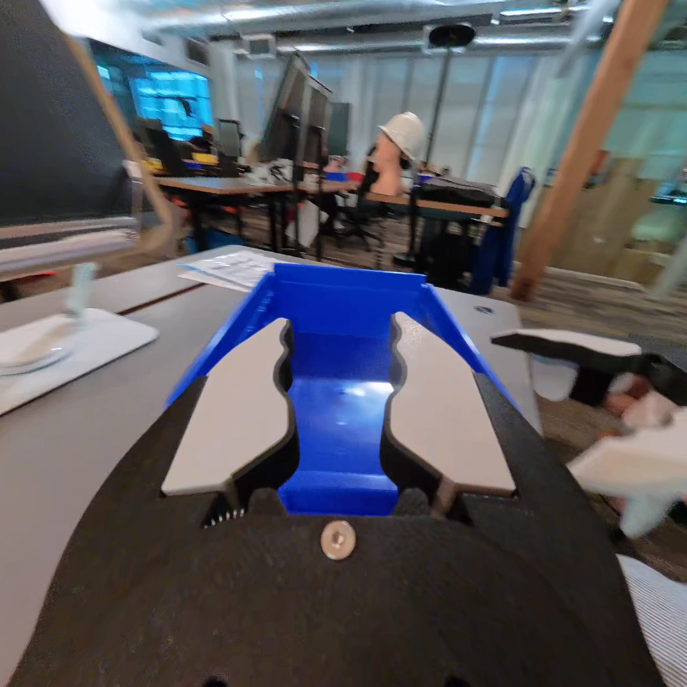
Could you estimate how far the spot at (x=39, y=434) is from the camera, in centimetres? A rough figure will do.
26 cm.
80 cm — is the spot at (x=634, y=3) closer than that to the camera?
No.
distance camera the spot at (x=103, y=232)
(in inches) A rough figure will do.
12 in.
